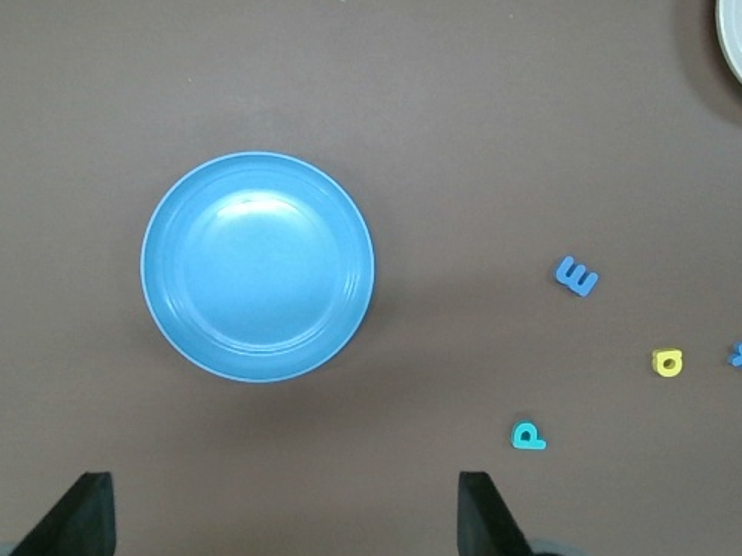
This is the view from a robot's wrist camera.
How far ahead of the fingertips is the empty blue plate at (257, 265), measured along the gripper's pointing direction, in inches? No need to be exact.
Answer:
Close to 14 in.
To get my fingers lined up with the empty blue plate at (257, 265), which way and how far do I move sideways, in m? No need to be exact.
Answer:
Estimate: 0.05 m left.
